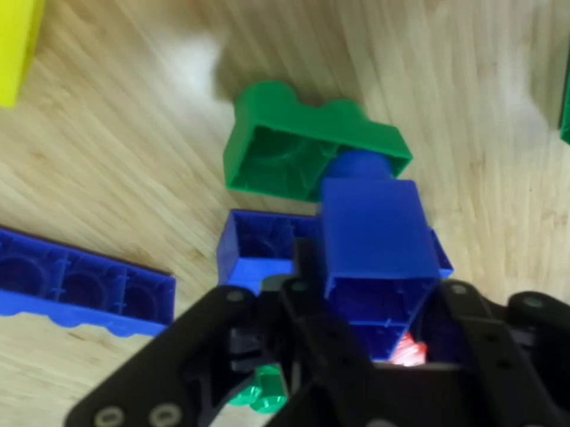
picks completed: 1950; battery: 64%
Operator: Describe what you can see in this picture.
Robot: A black gripper reaches in from the bottom, with a blue toy brick at its fingers. Around it on a light wood-grain surface are more blue and green bricks, some showing their hollow undersides. Part of a yellow object shows at the upper left, and a bit of red can be seen near the gripper.
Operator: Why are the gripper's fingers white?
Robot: They aren't white; they're black.
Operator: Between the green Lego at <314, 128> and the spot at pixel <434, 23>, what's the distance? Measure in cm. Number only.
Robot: 6.0
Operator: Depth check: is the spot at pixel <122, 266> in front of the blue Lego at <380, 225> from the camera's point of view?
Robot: no
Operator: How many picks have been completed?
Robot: 1950 picks
